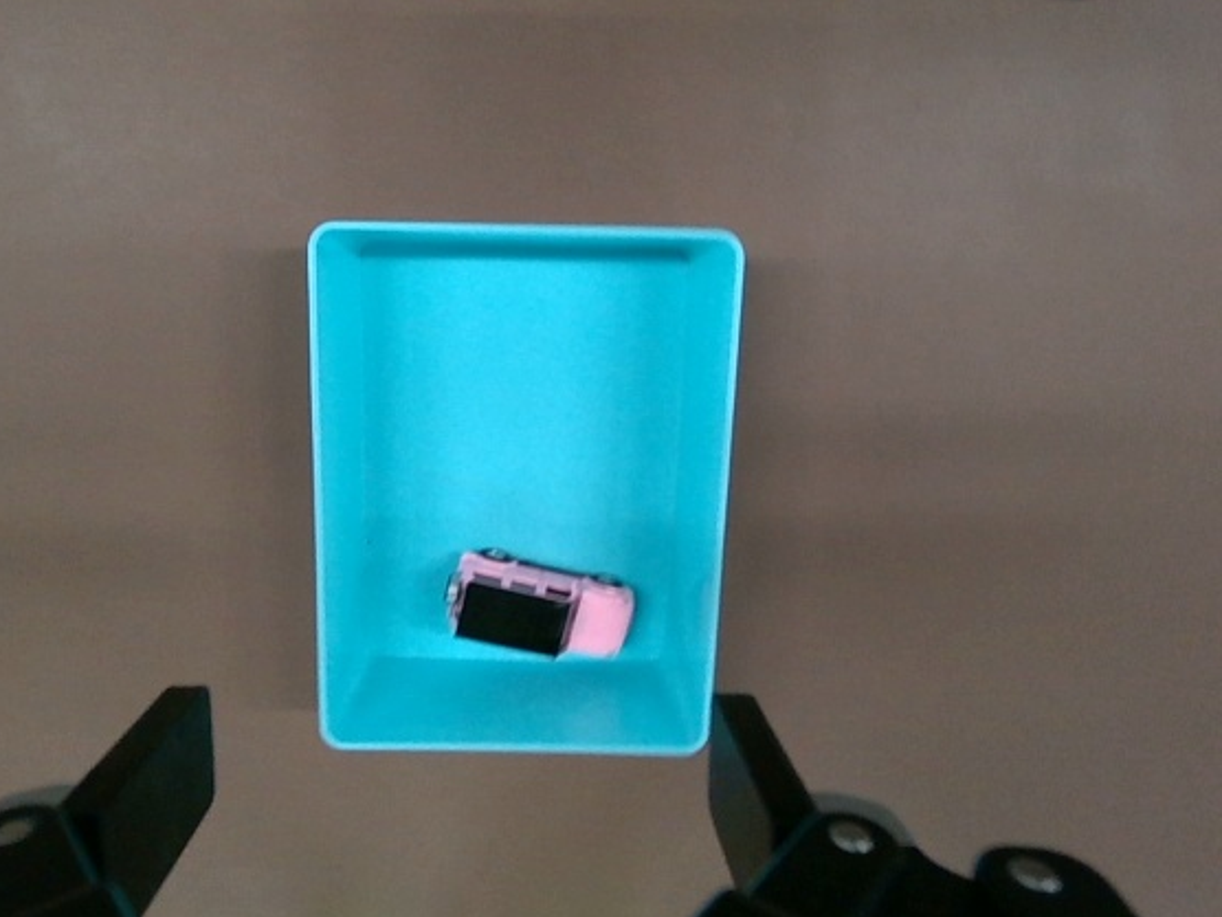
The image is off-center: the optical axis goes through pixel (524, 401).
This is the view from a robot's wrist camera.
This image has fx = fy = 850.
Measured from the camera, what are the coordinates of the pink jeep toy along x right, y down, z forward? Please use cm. (-1.2, 13.1, 55.7)
